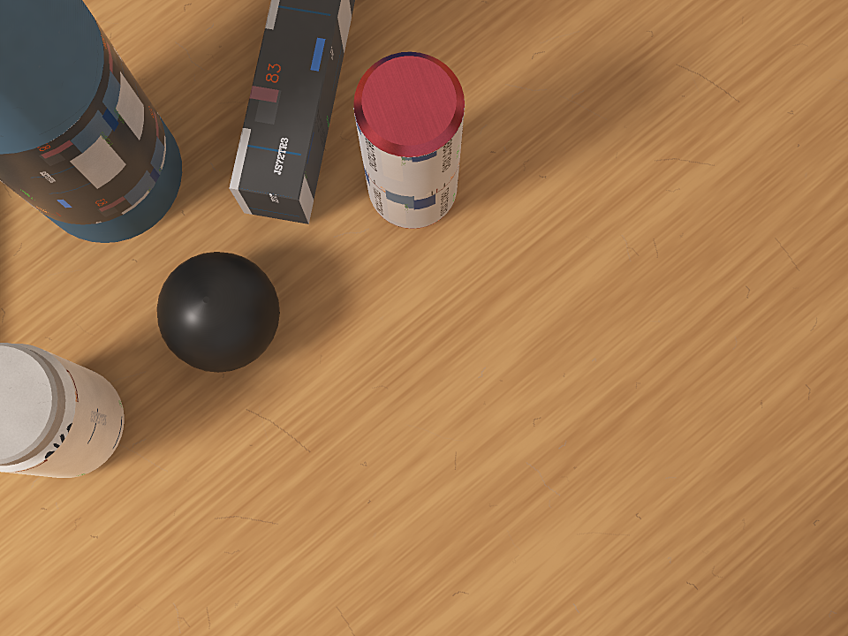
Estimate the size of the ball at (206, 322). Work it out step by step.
True size ≈ 6.4 cm
Edges: (175, 354), (260, 269)
Apparent size = sqrt((260 - 175)^2 + (354 - 269)^2) = 120 px
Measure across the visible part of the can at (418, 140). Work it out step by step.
True size ≈ 4.9 cm
Edges: (359, 140), (461, 140)
Apparent size = 461 - 359 = 102 px
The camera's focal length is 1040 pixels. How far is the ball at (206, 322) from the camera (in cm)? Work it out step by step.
Depth = focal length * true size / apparent size = 1040 * 6.4 / 120 = 55.5 cm
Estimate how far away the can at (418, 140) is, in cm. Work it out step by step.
Depth = focal length * true size / apparent size = 1040 * 4.9 / 102 = 50.0 cm
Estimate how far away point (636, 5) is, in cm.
64.7
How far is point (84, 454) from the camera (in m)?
0.549
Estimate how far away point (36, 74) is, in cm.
42.1
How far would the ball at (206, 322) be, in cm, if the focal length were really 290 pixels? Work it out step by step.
Depth = focal length * true size / apparent size = 290 * 6.4 / 120 = 15.5 cm
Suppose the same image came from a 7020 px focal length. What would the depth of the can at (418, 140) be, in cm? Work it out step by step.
Depth = focal length * true size / apparent size = 7020 * 4.9 / 102 = 337.2 cm
